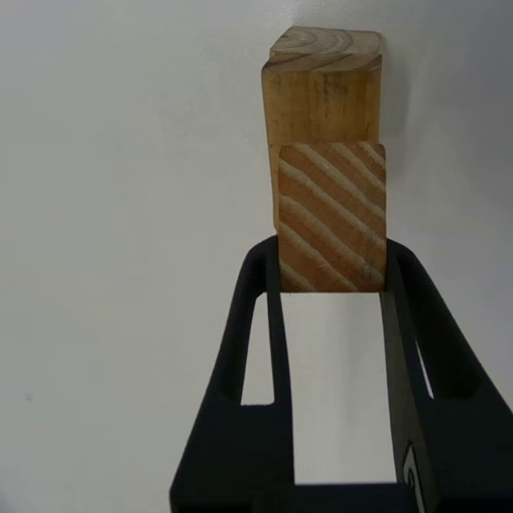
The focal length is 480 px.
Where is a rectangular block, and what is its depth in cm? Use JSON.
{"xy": [331, 215], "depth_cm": 10.4}
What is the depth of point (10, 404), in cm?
36.1
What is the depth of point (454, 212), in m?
0.175
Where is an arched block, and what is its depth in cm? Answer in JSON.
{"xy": [323, 94], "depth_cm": 10.2}
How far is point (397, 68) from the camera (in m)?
0.148
